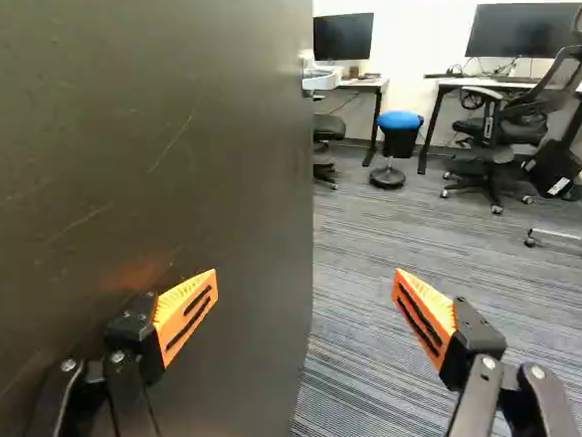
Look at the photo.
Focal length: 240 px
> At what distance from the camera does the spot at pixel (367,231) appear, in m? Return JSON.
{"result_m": 1.627}
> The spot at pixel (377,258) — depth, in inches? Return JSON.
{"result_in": 55.9}
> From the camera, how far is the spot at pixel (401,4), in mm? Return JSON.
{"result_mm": 2127}
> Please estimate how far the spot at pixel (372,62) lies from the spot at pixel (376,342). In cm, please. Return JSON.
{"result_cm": 265.1}
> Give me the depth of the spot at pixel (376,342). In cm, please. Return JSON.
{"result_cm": 101.2}
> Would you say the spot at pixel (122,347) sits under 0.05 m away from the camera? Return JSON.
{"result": false}
